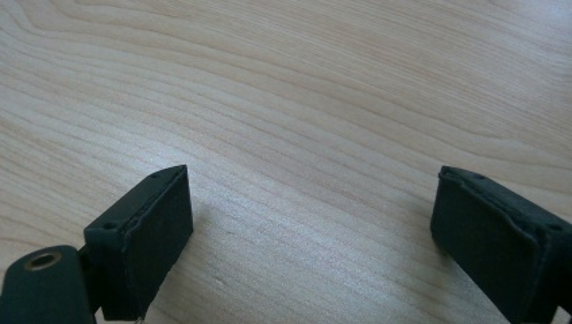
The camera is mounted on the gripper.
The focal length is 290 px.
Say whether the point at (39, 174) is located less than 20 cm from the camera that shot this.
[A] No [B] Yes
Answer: B
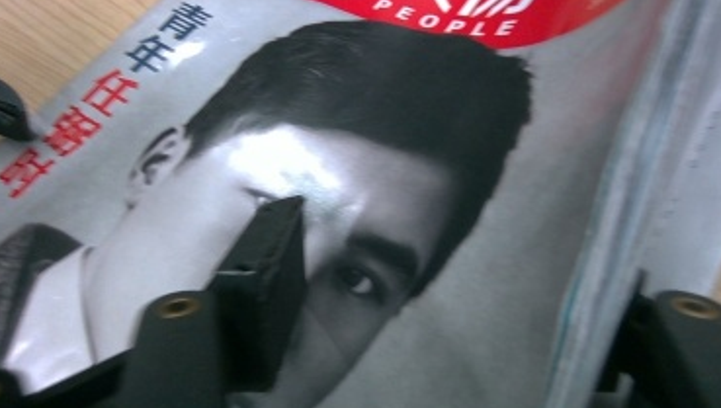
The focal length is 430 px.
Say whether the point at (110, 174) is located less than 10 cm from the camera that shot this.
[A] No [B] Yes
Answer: A
